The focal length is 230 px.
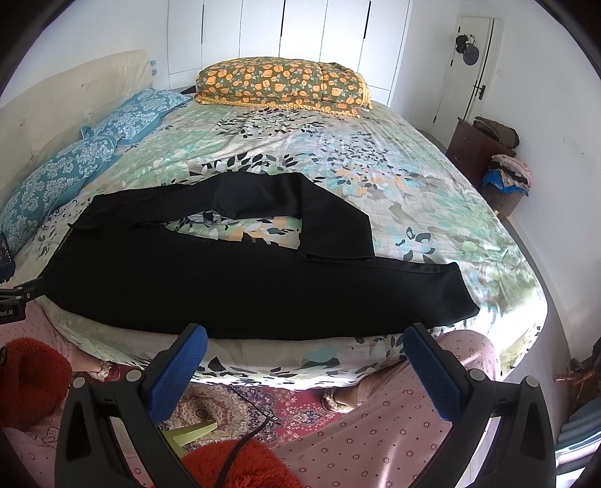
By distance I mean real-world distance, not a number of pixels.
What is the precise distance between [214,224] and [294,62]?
1.110 meters

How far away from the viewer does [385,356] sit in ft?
1.009

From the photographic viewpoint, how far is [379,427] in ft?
0.535

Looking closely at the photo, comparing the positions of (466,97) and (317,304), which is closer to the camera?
(317,304)

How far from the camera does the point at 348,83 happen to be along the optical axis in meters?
0.913

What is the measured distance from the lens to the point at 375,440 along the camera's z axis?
151 mm

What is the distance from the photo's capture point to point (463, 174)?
158.3cm

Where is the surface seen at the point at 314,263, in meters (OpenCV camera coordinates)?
(0.018, 0.010, 0.390)

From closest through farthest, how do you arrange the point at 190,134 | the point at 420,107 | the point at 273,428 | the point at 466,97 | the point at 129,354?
1. the point at 129,354
2. the point at 273,428
3. the point at 190,134
4. the point at 466,97
5. the point at 420,107

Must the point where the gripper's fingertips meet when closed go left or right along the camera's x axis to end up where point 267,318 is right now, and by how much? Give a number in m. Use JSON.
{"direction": "left", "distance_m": 0.052}

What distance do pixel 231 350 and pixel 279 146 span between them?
651 millimetres

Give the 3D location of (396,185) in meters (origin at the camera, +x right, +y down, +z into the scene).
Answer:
(0.271, -0.212, 0.615)

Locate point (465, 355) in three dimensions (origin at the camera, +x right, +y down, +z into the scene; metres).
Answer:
(0.184, 0.112, 0.199)

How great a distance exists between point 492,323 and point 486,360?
21.2cm

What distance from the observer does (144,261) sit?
1.165 feet

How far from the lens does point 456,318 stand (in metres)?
0.325

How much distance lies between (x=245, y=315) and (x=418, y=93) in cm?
337.1

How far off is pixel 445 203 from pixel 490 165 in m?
1.533

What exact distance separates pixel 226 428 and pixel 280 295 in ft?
1.756

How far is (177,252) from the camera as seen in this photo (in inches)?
14.85

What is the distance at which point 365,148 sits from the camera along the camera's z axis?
0.761 meters

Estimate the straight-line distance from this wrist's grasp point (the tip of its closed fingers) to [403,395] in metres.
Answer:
0.159

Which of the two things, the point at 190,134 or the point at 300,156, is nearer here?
the point at 300,156

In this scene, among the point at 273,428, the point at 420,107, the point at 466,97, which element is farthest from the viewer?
the point at 420,107

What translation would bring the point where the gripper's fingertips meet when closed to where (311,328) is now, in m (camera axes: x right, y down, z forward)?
(0.010, 0.062, 0.185)

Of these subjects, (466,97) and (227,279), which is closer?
(227,279)

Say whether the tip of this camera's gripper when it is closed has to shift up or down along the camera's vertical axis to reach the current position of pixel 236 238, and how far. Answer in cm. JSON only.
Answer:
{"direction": "up", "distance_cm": 7.2}
